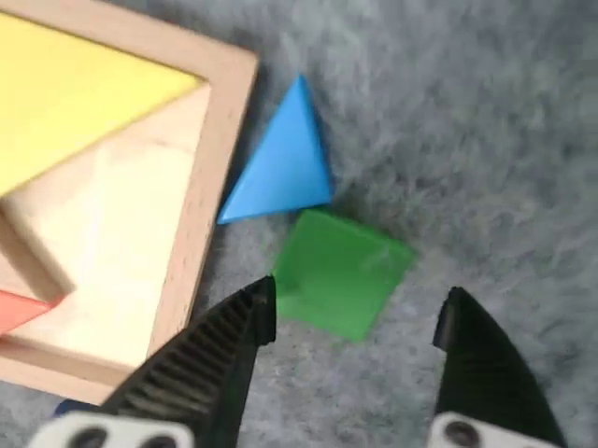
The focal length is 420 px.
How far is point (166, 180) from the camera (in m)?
0.122
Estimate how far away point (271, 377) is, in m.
0.149
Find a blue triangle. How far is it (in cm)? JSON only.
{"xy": [280, 173], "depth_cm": 11.4}
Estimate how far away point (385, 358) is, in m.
0.144
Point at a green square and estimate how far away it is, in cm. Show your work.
Pixel: (341, 273)
Endpoints: (281, 253), (386, 297)
Span in the image = √((386 - 281)² + (297 - 253)²) = 114 px
Real span ≈ 3.4 cm
Depth = focal length · real span / span in the image = 420 · 3.4 / 114 = 12.5 cm
